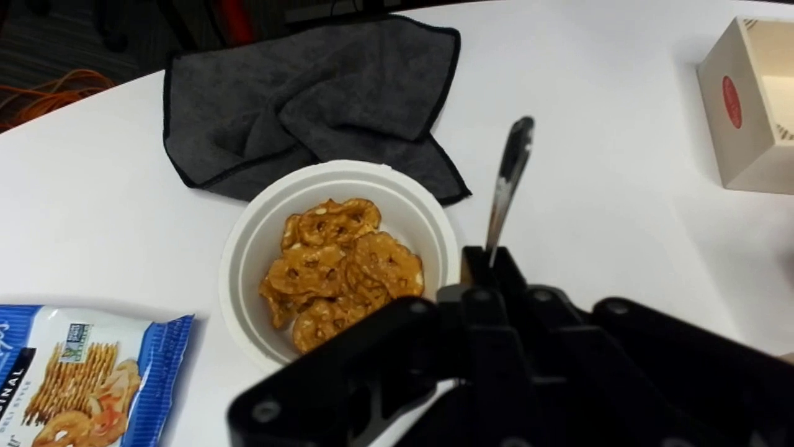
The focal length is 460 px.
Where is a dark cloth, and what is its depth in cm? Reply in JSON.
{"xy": [309, 100], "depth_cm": 38.4}
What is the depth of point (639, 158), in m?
0.390
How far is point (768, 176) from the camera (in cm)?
35.4
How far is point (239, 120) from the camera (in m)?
0.384
